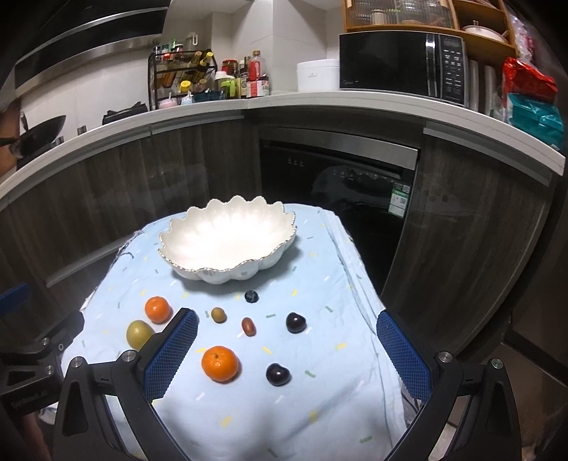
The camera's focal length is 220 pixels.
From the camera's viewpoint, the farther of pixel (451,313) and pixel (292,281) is pixel (451,313).
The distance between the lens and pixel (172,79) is 29.5 inches.
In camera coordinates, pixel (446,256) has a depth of 16.5 inches.
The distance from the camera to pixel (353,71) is 21.3 inches.
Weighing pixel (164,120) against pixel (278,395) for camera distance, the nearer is pixel (278,395).
